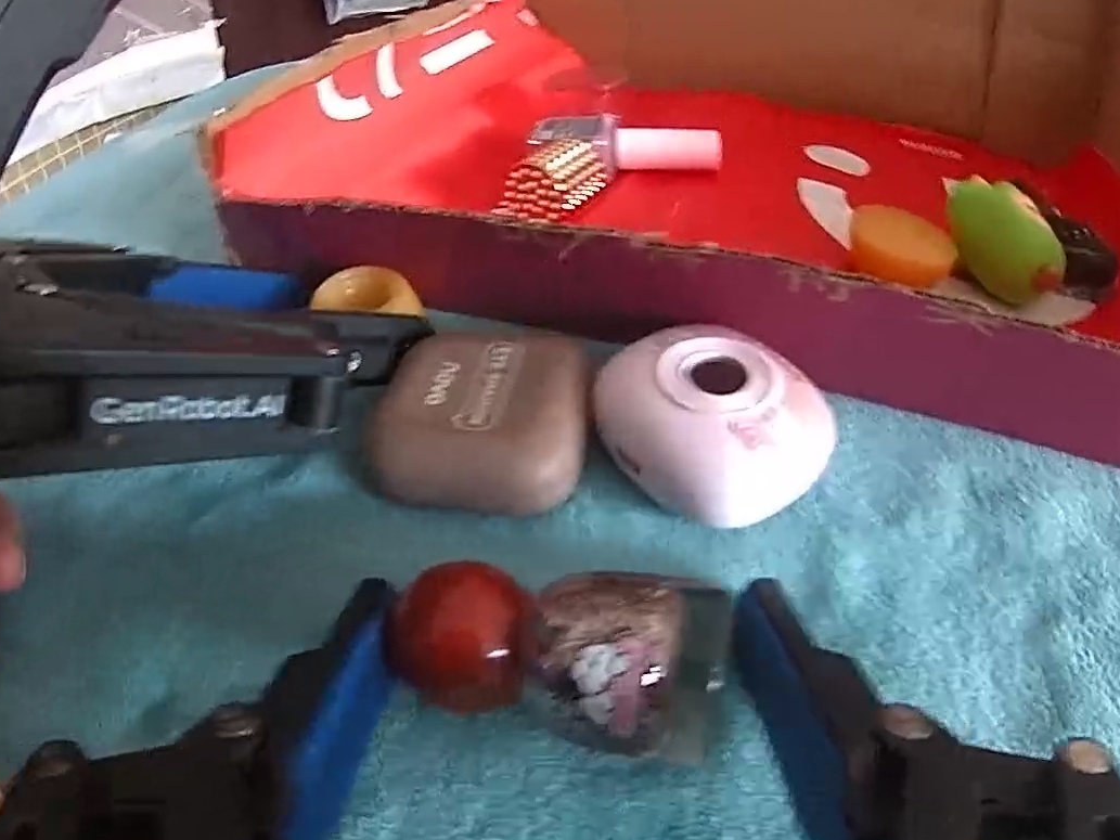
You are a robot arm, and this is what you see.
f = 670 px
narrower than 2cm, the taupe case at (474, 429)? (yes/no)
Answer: No.
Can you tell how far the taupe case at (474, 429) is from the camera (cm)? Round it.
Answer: 14
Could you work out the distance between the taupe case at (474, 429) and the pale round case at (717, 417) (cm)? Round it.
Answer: 5
